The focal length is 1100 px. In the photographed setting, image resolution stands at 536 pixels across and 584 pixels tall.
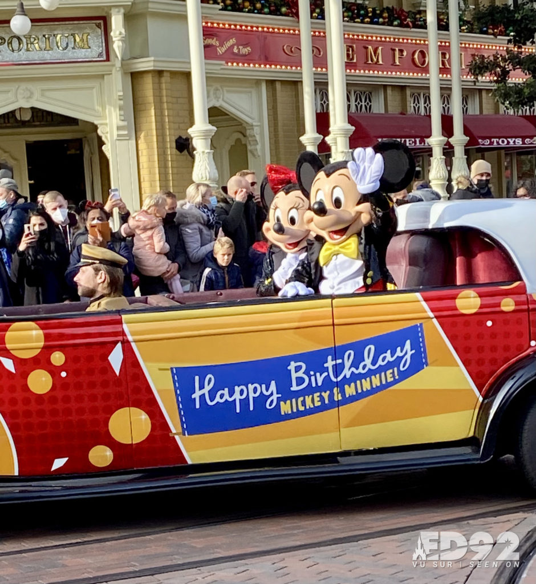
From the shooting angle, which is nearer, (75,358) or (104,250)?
(75,358)

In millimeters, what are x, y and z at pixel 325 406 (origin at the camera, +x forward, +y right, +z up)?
(5668, 300, -592)

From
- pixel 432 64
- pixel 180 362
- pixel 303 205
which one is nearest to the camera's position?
pixel 180 362

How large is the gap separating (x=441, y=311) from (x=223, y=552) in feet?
5.44

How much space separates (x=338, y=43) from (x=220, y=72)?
253 cm

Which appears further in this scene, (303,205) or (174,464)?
(303,205)

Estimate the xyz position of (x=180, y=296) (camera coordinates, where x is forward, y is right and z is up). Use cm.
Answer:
(695, -56, -3)

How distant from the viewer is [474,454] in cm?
572

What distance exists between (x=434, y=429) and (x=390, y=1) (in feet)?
62.5

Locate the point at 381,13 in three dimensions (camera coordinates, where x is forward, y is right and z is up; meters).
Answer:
(22.27, 2.31, 5.66)

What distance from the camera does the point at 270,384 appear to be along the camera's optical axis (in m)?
5.62

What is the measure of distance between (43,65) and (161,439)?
481 inches

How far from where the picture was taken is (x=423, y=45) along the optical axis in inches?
922

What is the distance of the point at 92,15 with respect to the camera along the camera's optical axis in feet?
55.3

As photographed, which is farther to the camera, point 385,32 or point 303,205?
point 385,32

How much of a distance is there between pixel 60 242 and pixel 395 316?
3844 millimetres

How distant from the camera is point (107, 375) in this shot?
5.55 m

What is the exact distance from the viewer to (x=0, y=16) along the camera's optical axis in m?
16.3

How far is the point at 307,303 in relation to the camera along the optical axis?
5.62m

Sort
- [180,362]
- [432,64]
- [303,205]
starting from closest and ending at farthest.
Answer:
[180,362] < [303,205] < [432,64]

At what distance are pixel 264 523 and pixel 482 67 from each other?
17.8 m

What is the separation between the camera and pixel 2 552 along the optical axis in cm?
547

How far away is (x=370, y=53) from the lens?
22031 millimetres
